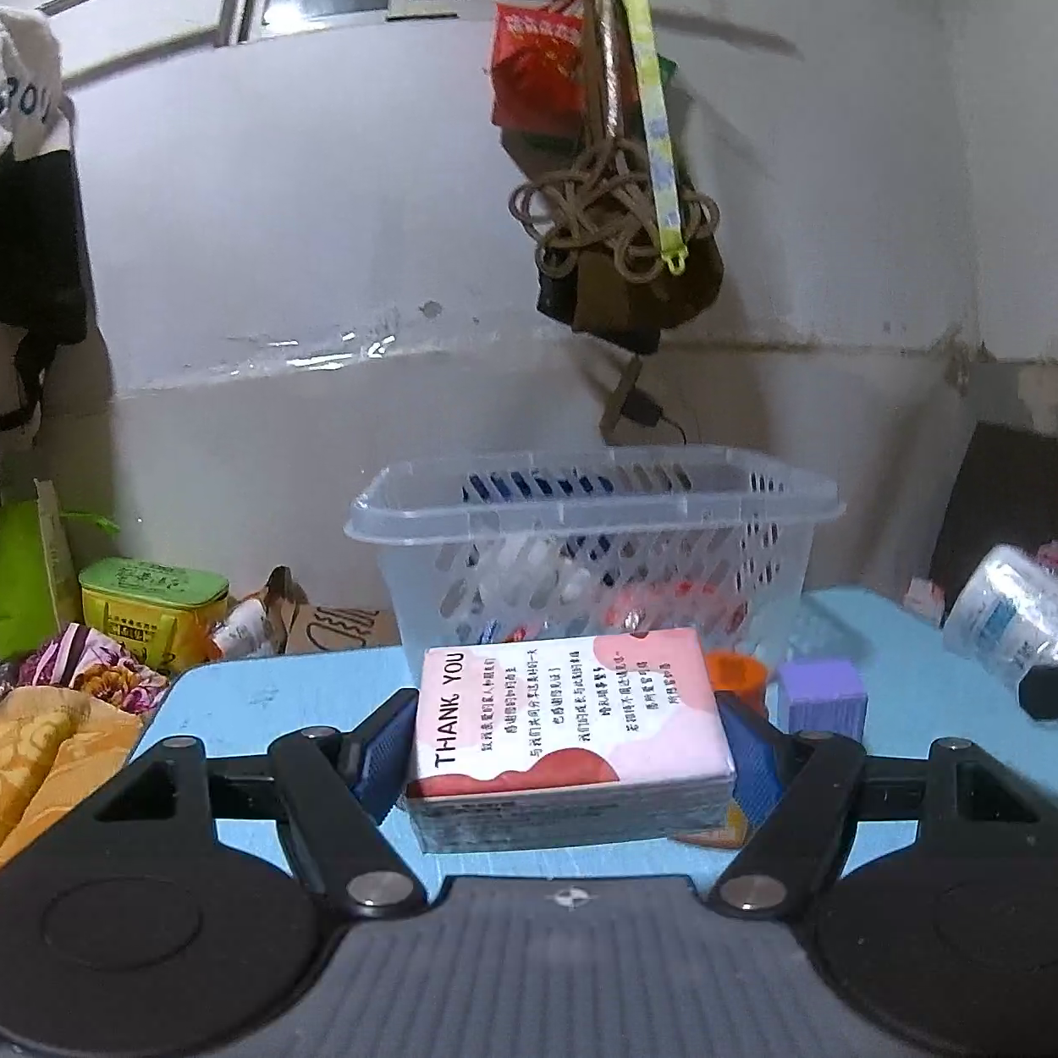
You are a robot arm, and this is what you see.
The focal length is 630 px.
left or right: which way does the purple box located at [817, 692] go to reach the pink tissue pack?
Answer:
left
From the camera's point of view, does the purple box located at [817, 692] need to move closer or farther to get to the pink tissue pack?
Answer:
closer
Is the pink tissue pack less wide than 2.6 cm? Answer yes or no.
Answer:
no
